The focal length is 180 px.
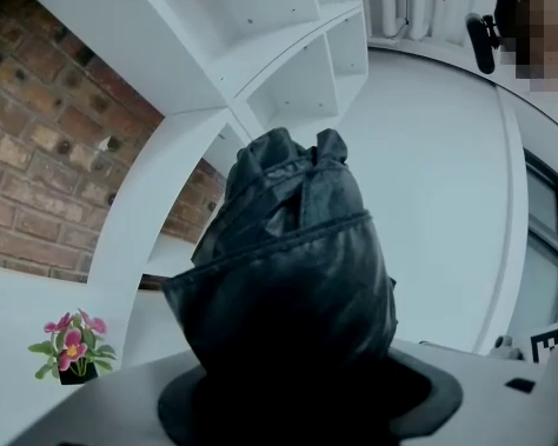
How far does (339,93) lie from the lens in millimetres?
561

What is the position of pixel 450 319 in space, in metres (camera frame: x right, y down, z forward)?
(0.520, 0.289, 0.340)

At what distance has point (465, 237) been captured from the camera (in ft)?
1.321

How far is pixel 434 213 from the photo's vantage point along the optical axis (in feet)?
1.561

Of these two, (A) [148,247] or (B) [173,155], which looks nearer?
(A) [148,247]

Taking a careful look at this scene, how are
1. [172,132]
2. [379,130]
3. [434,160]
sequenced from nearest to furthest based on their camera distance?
[172,132], [434,160], [379,130]

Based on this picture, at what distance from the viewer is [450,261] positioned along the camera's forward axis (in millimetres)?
403

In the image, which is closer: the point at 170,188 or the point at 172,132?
the point at 170,188

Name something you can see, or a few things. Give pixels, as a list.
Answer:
- umbrella [287,273]

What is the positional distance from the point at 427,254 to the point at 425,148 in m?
0.457

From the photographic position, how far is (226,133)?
281 mm

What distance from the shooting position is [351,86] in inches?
21.96

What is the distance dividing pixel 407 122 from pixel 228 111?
0.818 meters

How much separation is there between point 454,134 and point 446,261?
0.603 meters

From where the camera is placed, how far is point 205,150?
0.785ft

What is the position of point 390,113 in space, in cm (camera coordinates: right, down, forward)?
(50.5, -54.7, 69.2)

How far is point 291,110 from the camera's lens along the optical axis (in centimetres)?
59.4
